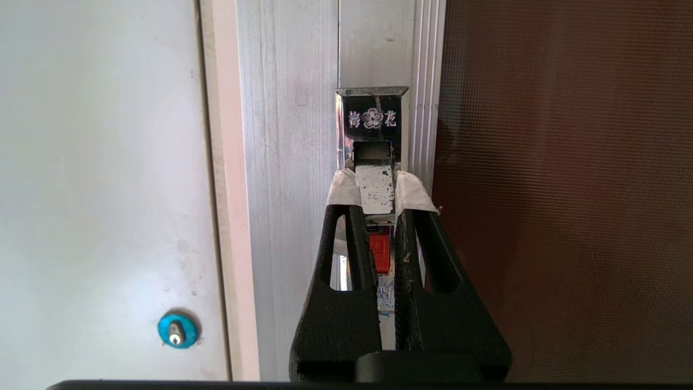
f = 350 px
For the surface at (117,200) and the surface at (106,350), whose distance to the camera is larger? Answer in a sentence.
Answer:
That's the surface at (106,350).
Please tell me the depth of the surface at (395,150) as seen from the camera. Round it. Tell me briefly.
Answer:
Depth: 0.15 m.
how far is it the surface at (165,361) to the surface at (117,200)
Round it. Tell me briefly.
Answer:
Looks like 0.14 m.
What's the spatial distance between the surface at (106,350) and the surface at (381,140)? Round it. Answer in a sentence.
Answer:
It comes to 0.30 m.
I'm wondering how far the surface at (134,316) is from the surface at (395,150). Round it. Tell me briefly.
Answer:
approx 0.26 m
how much further is the surface at (134,316) than the surface at (381,140) from the cam
Round it. Tell me briefly.
Answer:
0.13 m.
